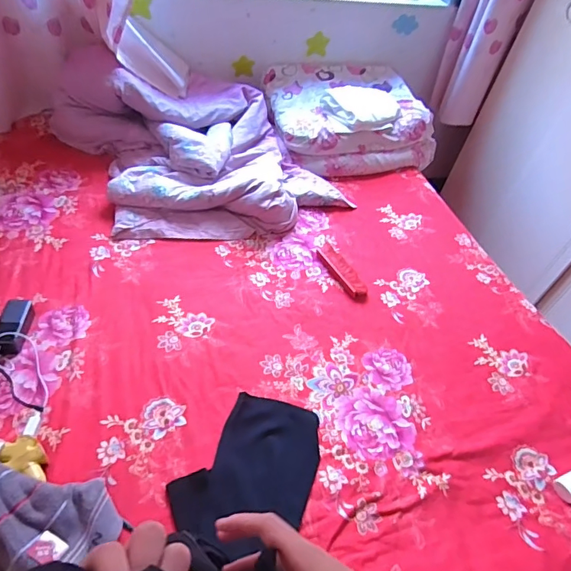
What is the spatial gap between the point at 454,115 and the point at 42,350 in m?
1.83

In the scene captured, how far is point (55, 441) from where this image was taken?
2.932 feet

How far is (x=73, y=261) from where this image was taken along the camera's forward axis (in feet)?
4.14

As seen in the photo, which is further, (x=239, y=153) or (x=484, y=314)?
(x=239, y=153)

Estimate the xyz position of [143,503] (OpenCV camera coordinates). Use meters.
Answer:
(-0.269, 0.414, 0.857)

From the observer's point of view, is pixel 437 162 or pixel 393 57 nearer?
pixel 393 57

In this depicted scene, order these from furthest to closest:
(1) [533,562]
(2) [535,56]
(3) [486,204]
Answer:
(3) [486,204], (2) [535,56], (1) [533,562]

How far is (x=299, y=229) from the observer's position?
1453mm

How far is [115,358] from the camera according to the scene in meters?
1.07

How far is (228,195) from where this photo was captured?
136.4cm

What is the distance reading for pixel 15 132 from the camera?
60.79 inches

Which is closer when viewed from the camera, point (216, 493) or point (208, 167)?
point (216, 493)

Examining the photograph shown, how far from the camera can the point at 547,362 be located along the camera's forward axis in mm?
1193

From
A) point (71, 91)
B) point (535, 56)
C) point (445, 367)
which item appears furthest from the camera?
point (535, 56)

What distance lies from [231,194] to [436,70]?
3.719ft

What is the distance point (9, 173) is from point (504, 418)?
158.2 centimetres

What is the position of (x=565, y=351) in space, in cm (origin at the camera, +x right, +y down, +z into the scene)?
(75.5, 17.9, 122.0)

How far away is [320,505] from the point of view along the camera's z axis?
0.90 metres

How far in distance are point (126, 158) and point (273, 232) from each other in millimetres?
612

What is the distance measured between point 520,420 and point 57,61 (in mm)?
1763

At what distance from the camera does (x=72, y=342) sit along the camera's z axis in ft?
3.54

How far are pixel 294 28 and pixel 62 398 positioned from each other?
1495 mm

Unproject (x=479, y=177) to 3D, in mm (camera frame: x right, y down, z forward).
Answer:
(875, -488, 2045)
